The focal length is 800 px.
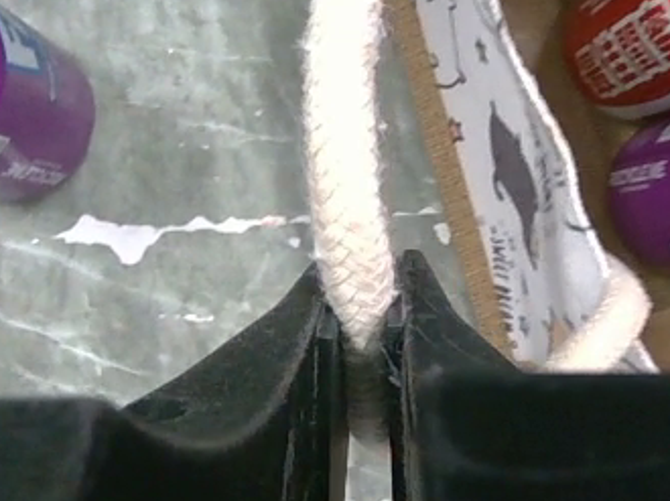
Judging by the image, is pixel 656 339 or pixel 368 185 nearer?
pixel 368 185

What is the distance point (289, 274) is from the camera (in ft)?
1.06

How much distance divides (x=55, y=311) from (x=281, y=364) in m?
0.25

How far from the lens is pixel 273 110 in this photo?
12.72 inches

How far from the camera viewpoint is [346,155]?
0.11 metres

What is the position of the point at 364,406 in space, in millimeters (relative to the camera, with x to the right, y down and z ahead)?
(4, 22, 118)

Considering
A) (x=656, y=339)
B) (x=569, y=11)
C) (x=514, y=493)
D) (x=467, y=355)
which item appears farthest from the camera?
(x=569, y=11)

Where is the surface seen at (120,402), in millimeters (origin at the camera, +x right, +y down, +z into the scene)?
(-82, 58, 324)

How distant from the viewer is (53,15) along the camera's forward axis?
32.2 cm

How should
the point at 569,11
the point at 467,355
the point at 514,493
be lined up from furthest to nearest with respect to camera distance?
1. the point at 569,11
2. the point at 467,355
3. the point at 514,493

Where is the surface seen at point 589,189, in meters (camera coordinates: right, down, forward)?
(0.105, -0.025, 0.322)

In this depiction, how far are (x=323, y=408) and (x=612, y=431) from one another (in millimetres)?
55

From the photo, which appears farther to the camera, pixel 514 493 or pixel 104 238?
pixel 104 238

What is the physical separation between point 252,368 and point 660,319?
8.50 inches

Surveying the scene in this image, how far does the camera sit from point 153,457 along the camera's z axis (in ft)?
0.13

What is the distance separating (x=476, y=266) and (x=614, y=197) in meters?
0.06

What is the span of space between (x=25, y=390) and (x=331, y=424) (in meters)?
0.26

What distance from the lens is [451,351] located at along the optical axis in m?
0.09

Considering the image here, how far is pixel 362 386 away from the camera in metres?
0.11

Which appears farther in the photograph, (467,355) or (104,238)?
(104,238)

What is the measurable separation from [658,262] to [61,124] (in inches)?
8.68

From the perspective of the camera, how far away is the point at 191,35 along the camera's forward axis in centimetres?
32.2

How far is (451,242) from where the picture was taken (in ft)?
1.07
